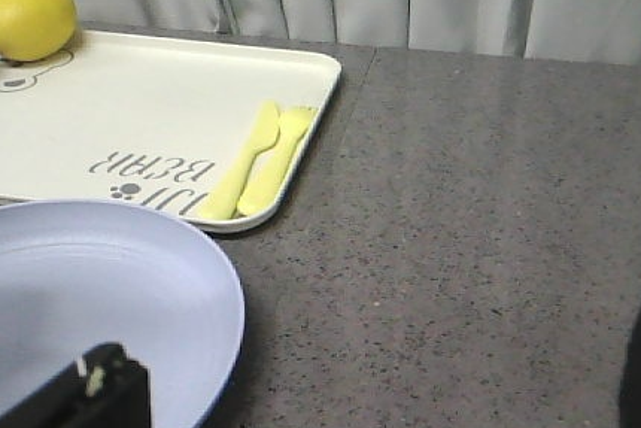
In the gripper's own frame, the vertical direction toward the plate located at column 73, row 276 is down.
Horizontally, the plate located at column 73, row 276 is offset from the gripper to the left.
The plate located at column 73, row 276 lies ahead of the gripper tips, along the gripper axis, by 28.1 cm.
